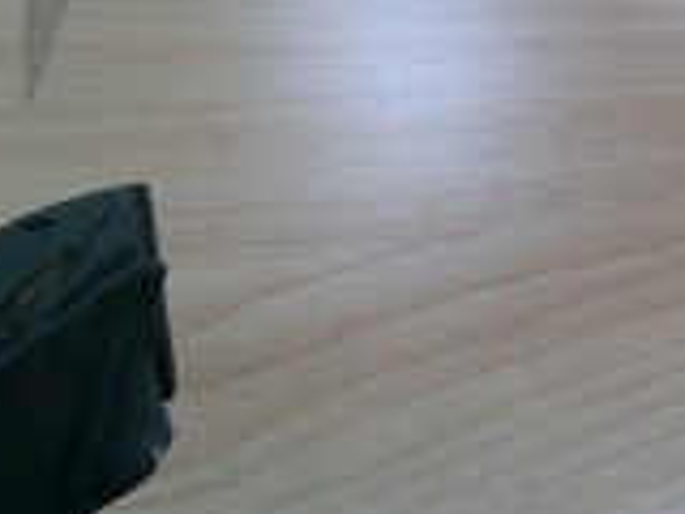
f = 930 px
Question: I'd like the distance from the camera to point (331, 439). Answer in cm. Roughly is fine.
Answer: About 15 centimetres.

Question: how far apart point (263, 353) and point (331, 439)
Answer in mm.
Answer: Straight line: 20 millimetres.

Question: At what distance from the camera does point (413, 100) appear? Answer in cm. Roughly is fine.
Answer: The camera is 21 centimetres from point (413, 100).

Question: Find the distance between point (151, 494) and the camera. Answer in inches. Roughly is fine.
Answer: Point (151, 494) sits about 6 inches away.

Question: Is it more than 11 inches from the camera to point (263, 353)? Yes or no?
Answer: no

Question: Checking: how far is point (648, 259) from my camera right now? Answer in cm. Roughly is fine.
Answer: I'd estimate 18 centimetres.

